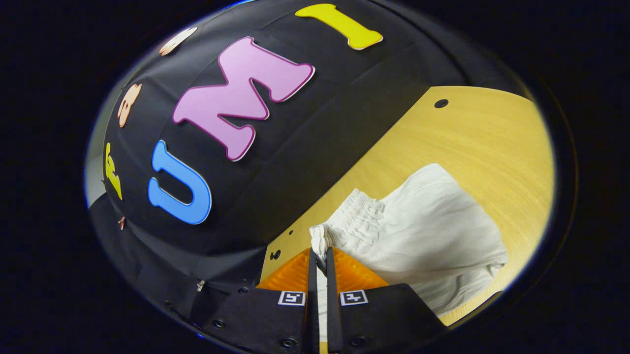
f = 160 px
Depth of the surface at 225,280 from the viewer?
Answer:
56.0 centimetres
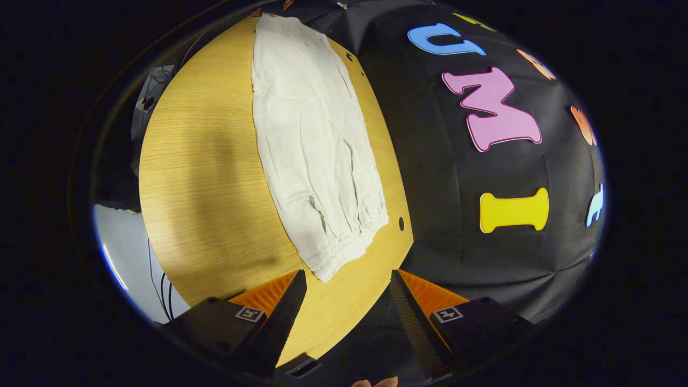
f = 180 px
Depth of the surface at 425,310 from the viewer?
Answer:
6.9 centimetres
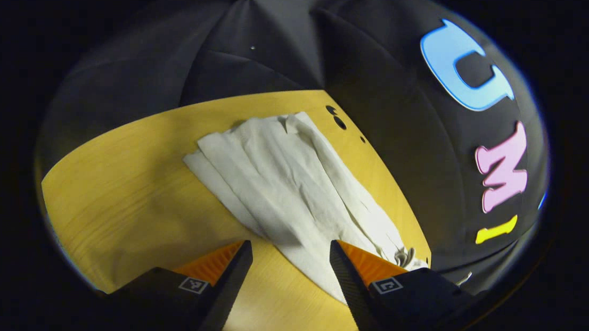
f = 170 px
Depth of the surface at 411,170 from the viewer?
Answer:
52.8 centimetres
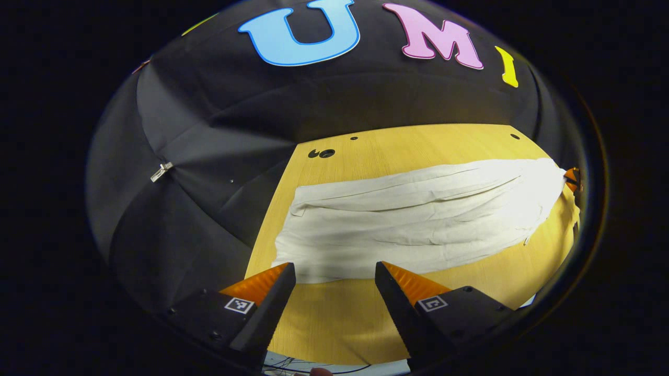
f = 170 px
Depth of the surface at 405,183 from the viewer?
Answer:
34.0 centimetres
